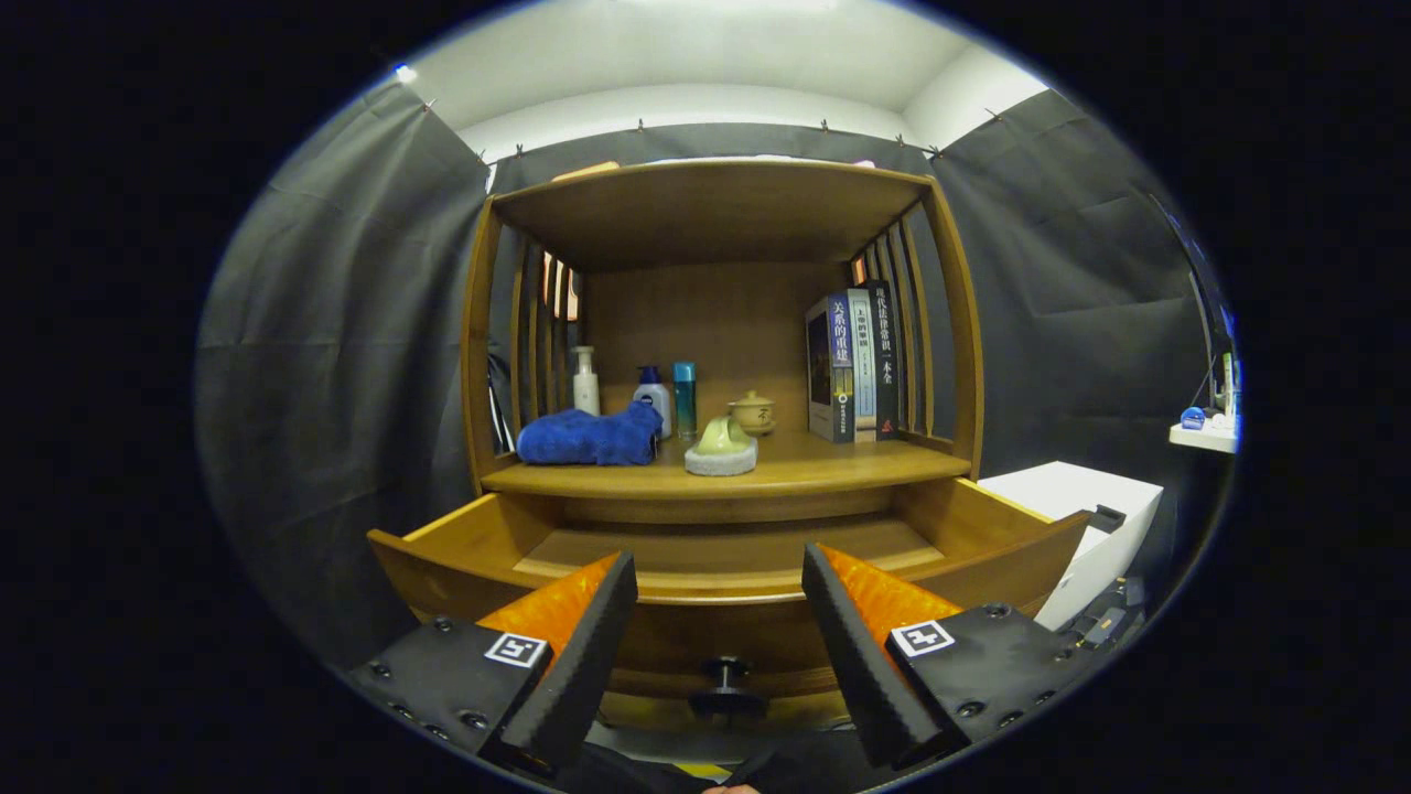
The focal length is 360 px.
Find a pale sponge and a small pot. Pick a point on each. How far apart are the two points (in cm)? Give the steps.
Pale sponge: pixel (721, 449), depth: about 37.1 cm
Small pot: pixel (755, 414), depth: about 59.1 cm
Gap across the image: about 6.9 cm
Depth gap = 59.1 - 37.1 = 22.0 cm
Total distance = sqrt(gap across the image^2 + depth gap^2) = sqrt(6.9^2 + 22.0^2) = 23.1 cm
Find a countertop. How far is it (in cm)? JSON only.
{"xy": [839, 470], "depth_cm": 36.1}
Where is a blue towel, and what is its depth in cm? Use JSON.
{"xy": [592, 439], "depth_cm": 39.4}
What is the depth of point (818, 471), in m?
0.360
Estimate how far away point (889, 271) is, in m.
0.476
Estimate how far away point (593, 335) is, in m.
0.675
